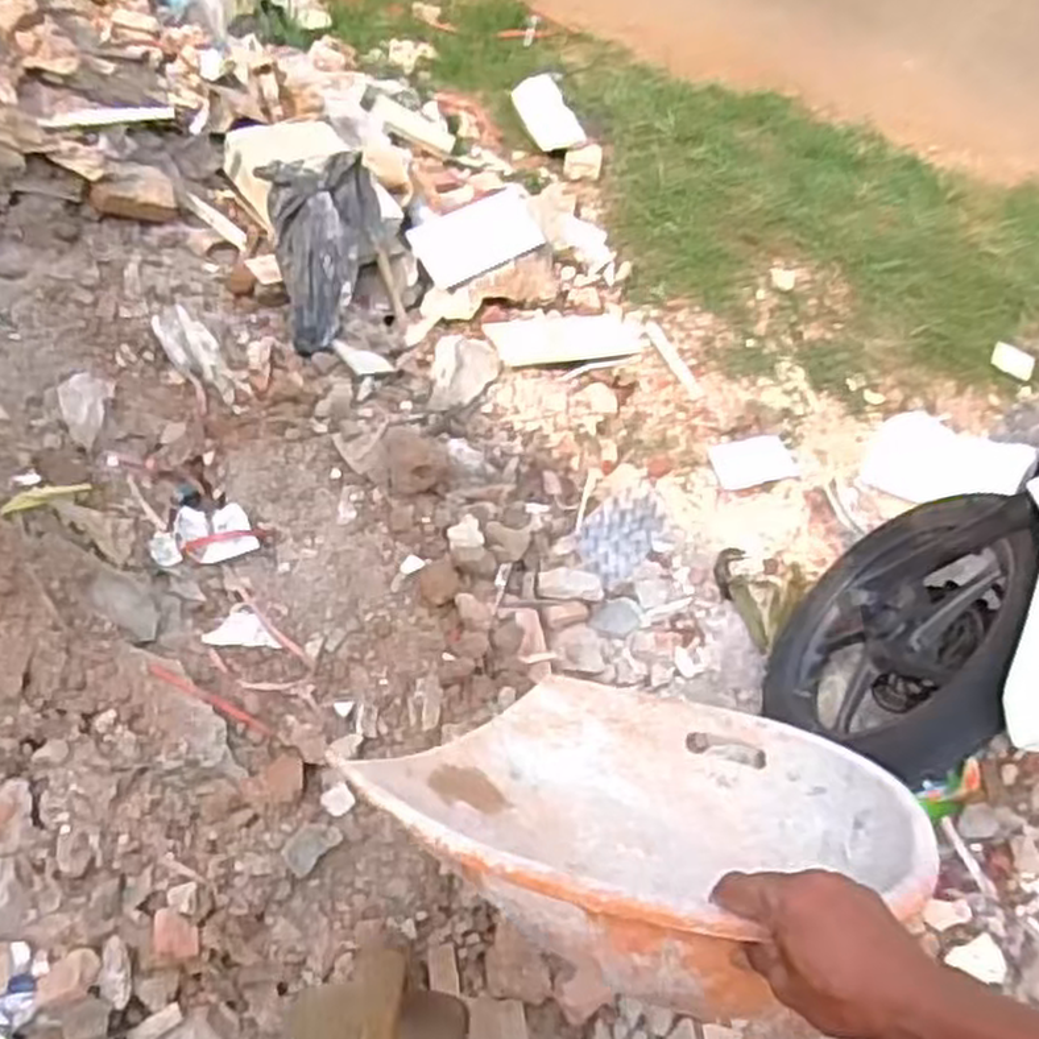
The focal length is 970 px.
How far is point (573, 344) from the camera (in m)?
1.82
